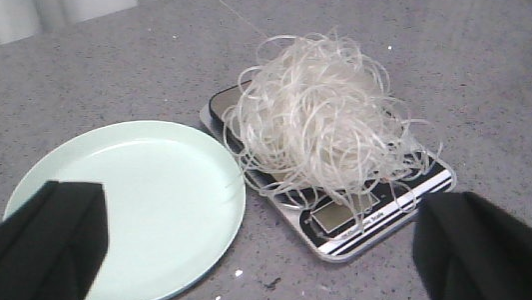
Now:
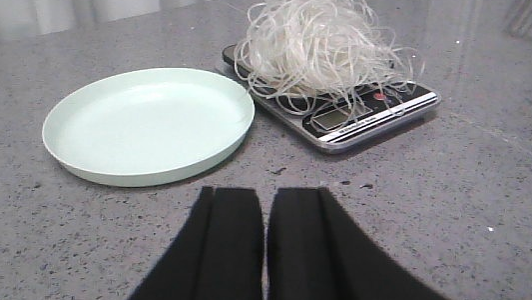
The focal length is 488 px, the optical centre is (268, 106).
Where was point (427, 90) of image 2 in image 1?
[441, 166]
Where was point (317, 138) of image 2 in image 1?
[317, 247]
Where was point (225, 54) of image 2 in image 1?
[212, 107]
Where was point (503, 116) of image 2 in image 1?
[522, 196]
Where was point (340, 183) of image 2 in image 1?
out of view
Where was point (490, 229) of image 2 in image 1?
out of view
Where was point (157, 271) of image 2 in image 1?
on the gripper
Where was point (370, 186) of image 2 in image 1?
out of view
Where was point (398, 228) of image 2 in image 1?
out of view
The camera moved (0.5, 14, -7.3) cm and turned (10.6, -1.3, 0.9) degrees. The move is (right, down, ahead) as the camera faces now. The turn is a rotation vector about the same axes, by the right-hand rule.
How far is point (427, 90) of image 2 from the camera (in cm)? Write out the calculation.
Match in image 1: (441, 166)
Lens distortion: small
Corrected for the turn = (441, 166) rotated by (-10.6, 1.3, -0.9) degrees = (463, 259)
Disparity in y = 259 - 90 = 169 px
Pixels from centre = 259 - 106 = 153 px
Depth = (focal length * move down - pixels from centre * move ahead) / disparity = (488 * 14 - 153 * (-7.3)) / 169 = (6832 - (-1116.9)) / 169 = 7948.9 / 169 = 47.0 cm
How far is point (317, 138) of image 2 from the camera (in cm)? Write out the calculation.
Match in image 1: (317, 247)
Lens distortion: small
Corrected for the turn = (317, 247) rotated by (-10.6, 1.3, -0.9) degrees = (336, 351)
Disparity in y = 351 - 138 = 213 px
Pixels from centre = 351 - 106 = 245 px
Depth = (focal length * move down - pixels from centre * move ahead) / disparity = (488 * 14 - 245 * (-7.3)) / 213 = (6832 - (-1788.5)) / 213 = 8620.5 / 213 = 40.5 cm
